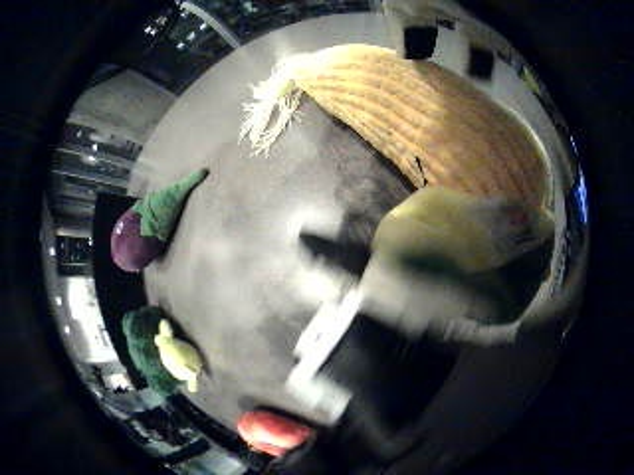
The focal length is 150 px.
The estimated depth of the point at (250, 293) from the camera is 10.7 cm.
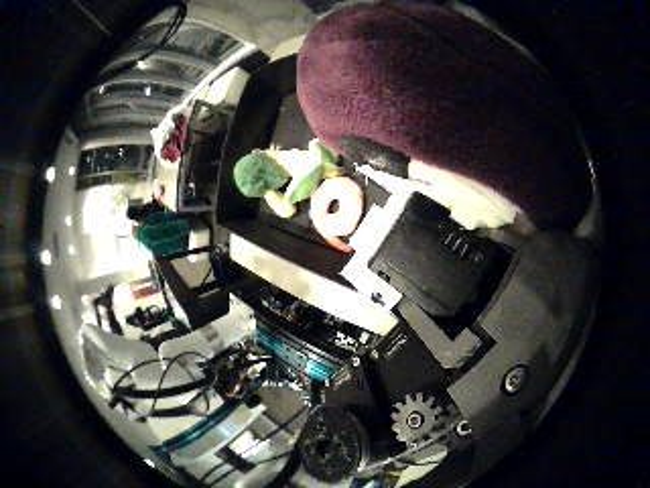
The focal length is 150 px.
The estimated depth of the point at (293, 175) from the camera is 30.6 cm.
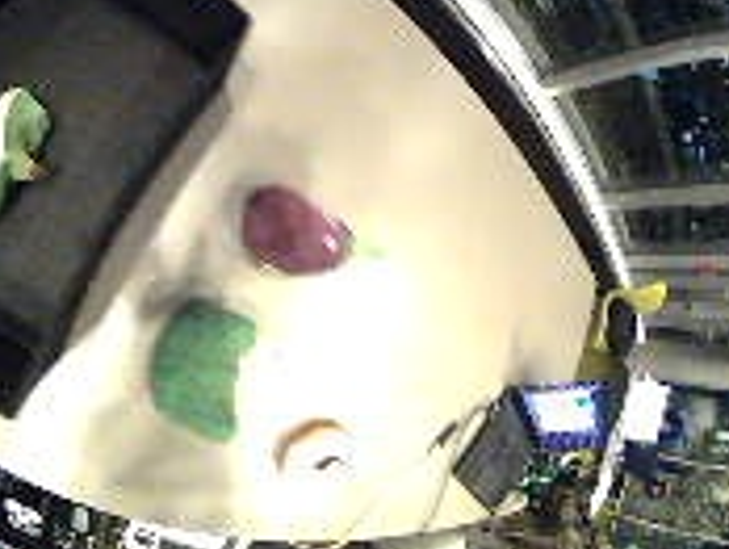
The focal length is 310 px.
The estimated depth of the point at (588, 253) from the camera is 270.6 cm.
